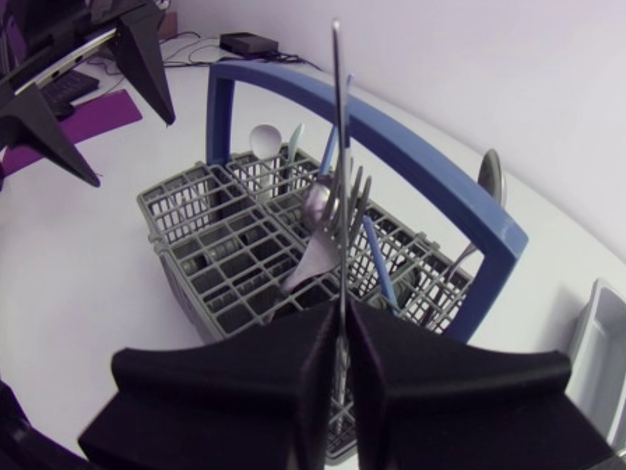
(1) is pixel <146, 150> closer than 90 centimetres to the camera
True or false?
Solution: True.
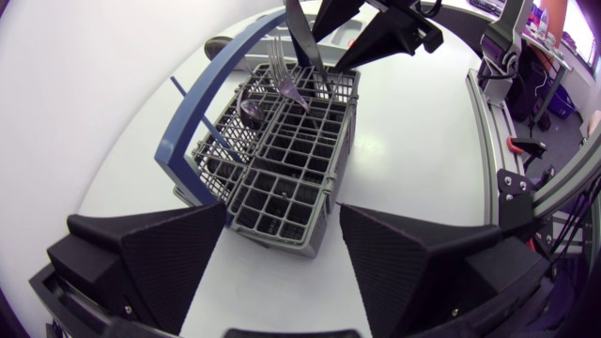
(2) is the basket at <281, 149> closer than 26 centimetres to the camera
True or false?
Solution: True.
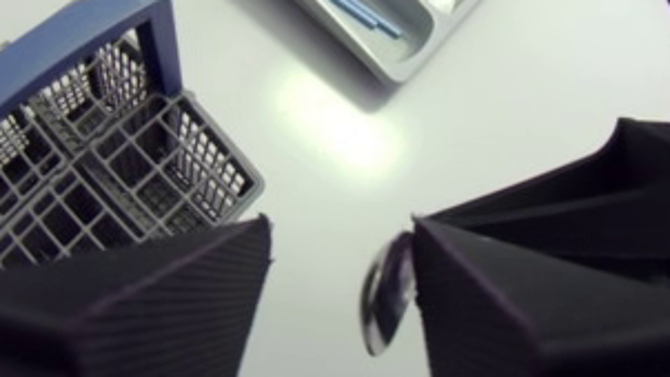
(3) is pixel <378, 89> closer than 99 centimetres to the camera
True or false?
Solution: True.
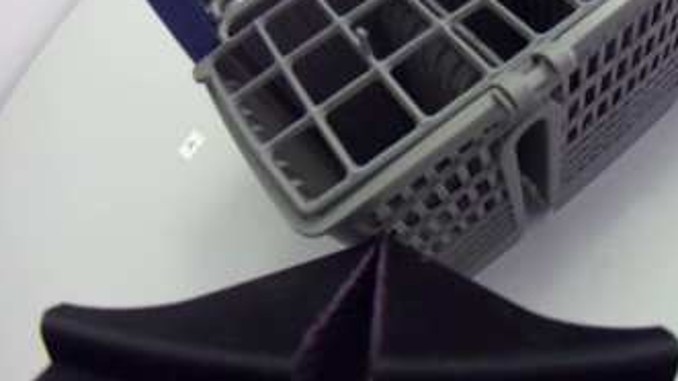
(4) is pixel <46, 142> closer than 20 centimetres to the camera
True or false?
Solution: False.
